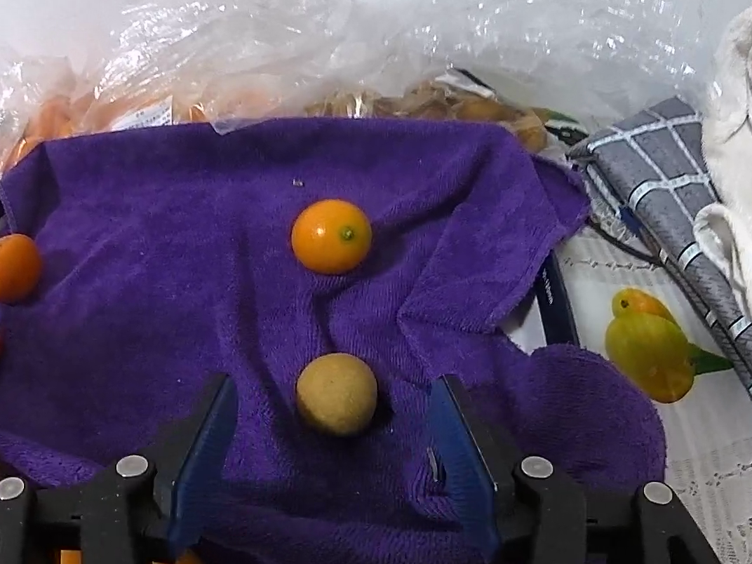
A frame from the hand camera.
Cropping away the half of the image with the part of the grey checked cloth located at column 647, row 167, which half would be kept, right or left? Left
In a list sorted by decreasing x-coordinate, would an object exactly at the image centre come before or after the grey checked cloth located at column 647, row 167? After
